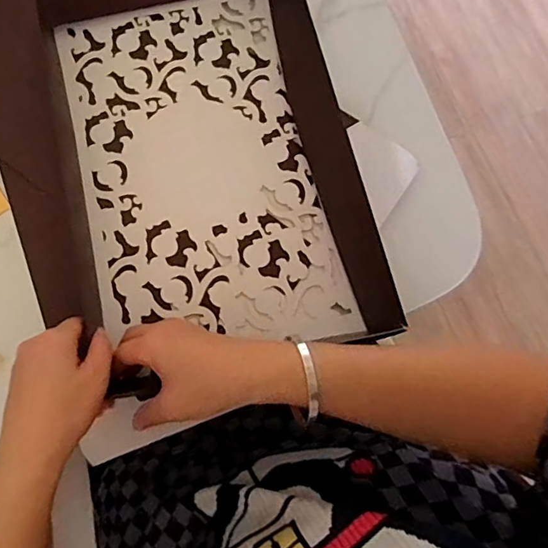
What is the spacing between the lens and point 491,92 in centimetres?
143.1

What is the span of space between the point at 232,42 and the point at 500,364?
38.8 cm

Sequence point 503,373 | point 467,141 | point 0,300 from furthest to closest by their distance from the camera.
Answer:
point 467,141 > point 0,300 > point 503,373

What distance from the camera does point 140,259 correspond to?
471 mm

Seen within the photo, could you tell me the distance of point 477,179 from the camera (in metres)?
1.399

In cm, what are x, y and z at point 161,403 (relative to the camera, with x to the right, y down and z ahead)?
(-8.7, 9.5, 38.3)

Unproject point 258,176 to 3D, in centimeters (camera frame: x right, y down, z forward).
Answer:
(-1.8, -10.0, 50.3)

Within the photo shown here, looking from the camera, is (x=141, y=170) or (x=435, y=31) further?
(x=435, y=31)

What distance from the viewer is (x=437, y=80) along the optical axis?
1.394m

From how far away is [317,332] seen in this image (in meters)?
0.494

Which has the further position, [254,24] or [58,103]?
[254,24]

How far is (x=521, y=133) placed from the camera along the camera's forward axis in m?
1.438

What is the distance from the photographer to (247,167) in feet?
1.651

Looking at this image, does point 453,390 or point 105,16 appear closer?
point 453,390

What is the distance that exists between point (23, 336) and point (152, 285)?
5.11 inches

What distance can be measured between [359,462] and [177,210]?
265 mm

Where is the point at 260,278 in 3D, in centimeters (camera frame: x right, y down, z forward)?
(-1.6, 0.2, 49.3)

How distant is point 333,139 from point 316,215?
0.077m

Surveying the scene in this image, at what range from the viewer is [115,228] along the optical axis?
0.469 m

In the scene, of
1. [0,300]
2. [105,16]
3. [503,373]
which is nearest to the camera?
[503,373]

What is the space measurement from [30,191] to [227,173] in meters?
0.200

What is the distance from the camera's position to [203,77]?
50.6 centimetres

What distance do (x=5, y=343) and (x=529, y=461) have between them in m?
0.408
